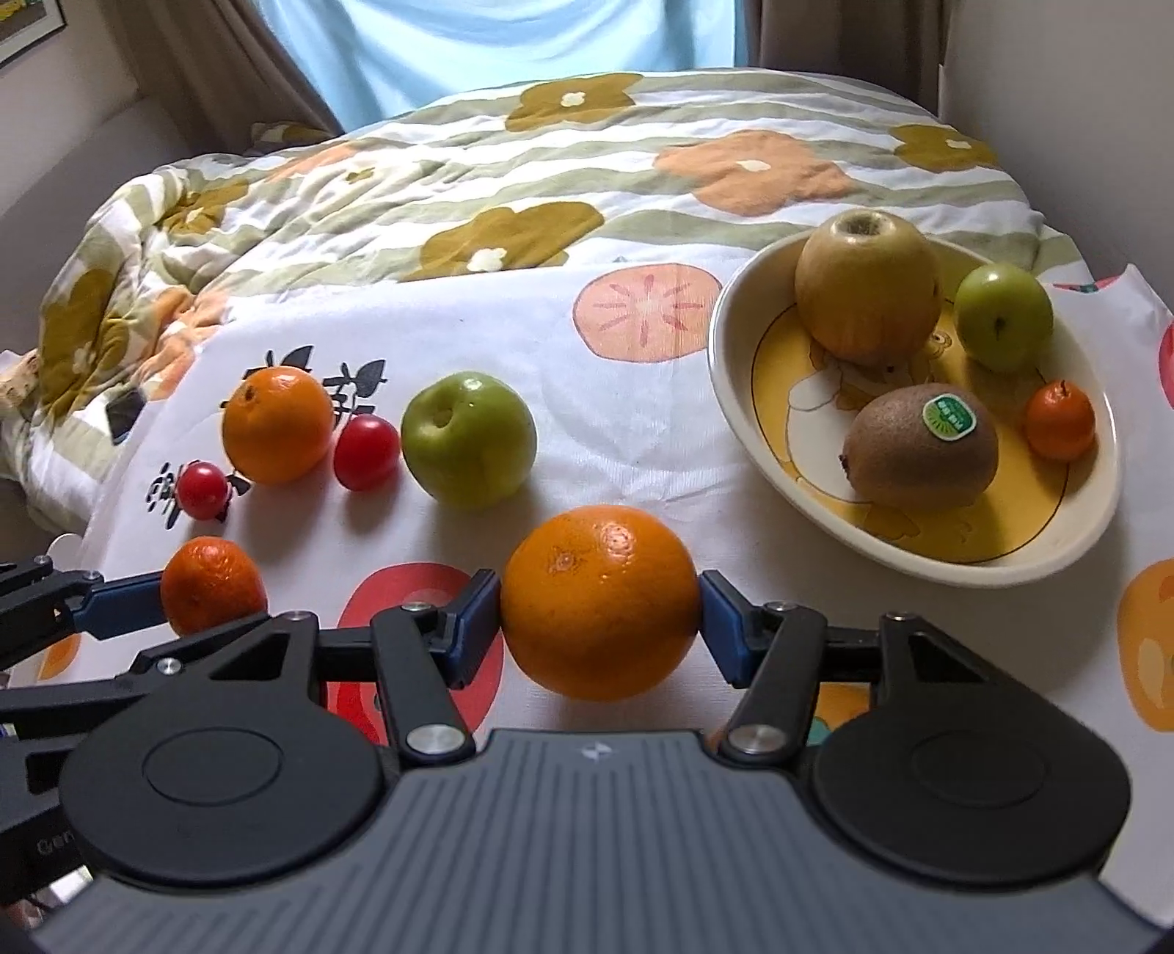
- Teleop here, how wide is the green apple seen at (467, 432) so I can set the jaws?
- around 5.1 cm
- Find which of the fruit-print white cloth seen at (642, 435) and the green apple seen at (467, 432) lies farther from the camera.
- the fruit-print white cloth
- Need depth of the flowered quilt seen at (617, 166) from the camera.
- around 74.3 cm
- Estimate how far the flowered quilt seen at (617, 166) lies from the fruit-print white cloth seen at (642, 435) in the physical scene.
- around 66.2 cm
